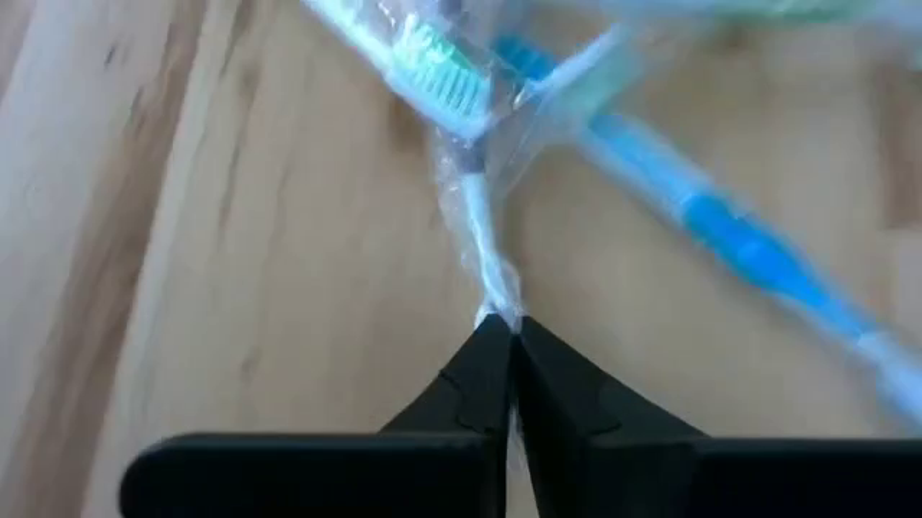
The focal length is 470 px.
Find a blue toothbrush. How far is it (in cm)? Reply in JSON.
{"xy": [638, 160], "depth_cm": 12.9}
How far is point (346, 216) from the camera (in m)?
0.124
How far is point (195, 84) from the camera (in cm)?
12.7
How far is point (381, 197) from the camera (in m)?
0.127
